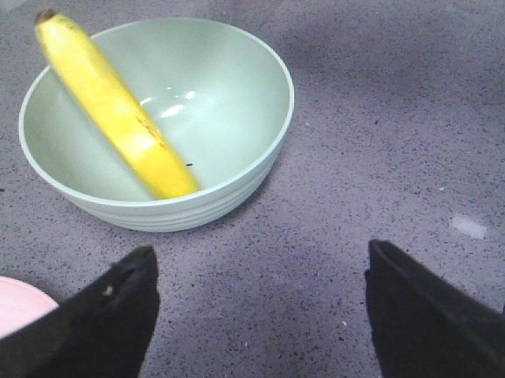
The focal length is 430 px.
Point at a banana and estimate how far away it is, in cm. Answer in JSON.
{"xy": [111, 102], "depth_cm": 30.4}
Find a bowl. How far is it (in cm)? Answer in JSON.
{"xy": [215, 93], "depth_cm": 40.8}
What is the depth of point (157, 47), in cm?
38.9
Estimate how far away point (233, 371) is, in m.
0.288
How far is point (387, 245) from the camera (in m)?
0.112
